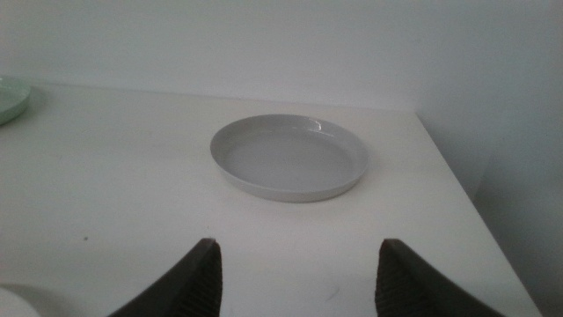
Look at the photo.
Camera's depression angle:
30 degrees
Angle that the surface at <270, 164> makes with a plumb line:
89 degrees
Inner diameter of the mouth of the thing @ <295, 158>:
7 inches
